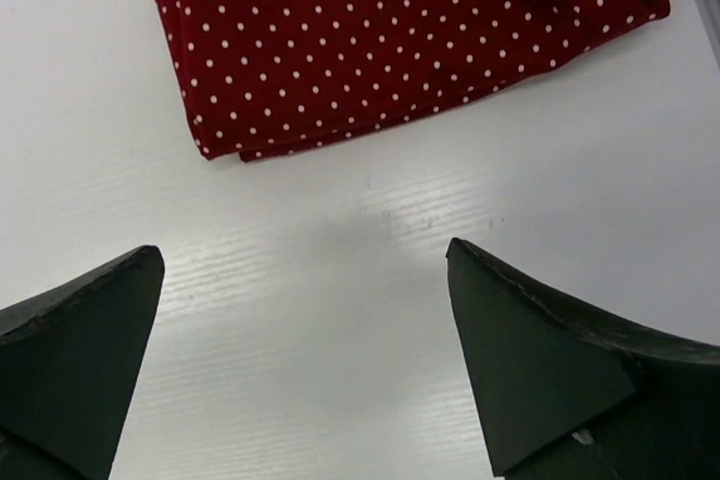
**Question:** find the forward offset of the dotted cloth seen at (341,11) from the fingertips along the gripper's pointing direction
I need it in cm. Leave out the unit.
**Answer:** 15.5

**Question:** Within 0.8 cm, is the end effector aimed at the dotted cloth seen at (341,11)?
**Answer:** no

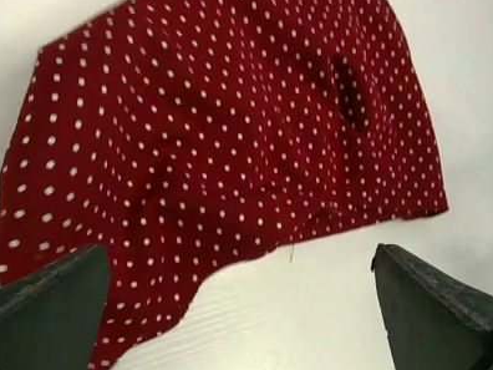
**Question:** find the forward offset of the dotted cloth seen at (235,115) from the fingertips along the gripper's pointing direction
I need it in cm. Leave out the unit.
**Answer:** 16.6

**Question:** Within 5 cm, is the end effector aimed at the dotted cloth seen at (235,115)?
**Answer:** no

